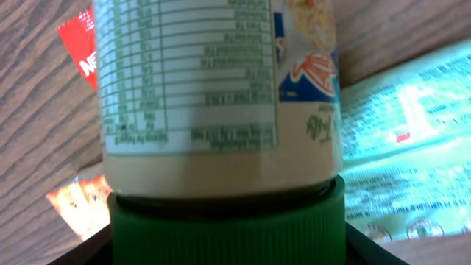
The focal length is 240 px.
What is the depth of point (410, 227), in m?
0.099
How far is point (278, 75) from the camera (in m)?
0.060
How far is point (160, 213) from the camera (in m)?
0.058
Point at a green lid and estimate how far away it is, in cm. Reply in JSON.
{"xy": [295, 236], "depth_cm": 5.5}
